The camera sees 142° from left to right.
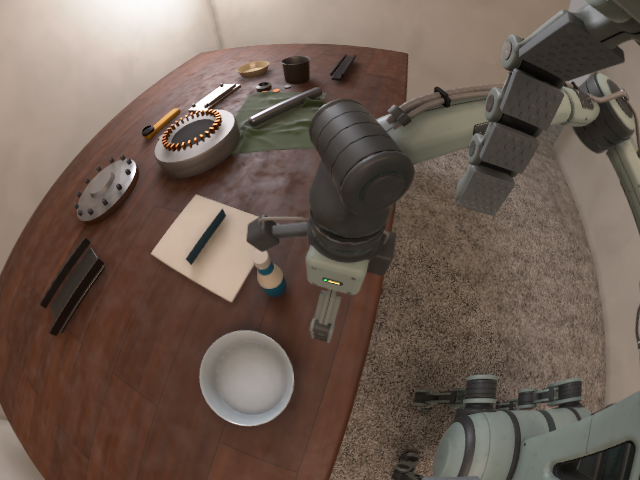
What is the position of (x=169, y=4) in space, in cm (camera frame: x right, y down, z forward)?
(-110.0, -172.1, 109.5)

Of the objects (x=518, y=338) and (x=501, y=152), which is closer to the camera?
(x=501, y=152)

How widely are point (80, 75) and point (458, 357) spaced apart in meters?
2.48

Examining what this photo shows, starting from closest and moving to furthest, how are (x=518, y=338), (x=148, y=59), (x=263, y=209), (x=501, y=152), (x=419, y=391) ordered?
(x=501, y=152) < (x=263, y=209) < (x=419, y=391) < (x=518, y=338) < (x=148, y=59)

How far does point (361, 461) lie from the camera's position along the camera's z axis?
2.593 ft

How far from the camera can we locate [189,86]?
98.3 cm

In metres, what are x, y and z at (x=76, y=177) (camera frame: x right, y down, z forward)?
(-0.985, -0.253, 0.697)

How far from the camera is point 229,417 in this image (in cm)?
30.0

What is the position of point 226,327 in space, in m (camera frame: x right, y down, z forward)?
(-0.159, 0.149, 0.404)

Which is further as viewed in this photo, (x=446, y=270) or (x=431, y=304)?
(x=446, y=270)

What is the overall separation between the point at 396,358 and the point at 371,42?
2119 mm

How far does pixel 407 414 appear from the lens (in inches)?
35.02

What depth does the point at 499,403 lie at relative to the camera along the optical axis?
0.85 metres

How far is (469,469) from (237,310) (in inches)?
23.14

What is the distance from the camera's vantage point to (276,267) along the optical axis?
1.278ft

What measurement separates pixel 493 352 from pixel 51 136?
2.54m

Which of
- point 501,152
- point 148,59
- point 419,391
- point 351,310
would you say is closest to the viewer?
point 501,152

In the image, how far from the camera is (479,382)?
497 millimetres

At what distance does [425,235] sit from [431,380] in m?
0.77

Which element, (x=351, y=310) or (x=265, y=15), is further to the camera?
(x=265, y=15)

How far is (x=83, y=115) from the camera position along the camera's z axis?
92.0 cm

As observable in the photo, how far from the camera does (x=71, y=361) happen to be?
1.131 ft

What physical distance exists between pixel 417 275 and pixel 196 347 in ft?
3.64
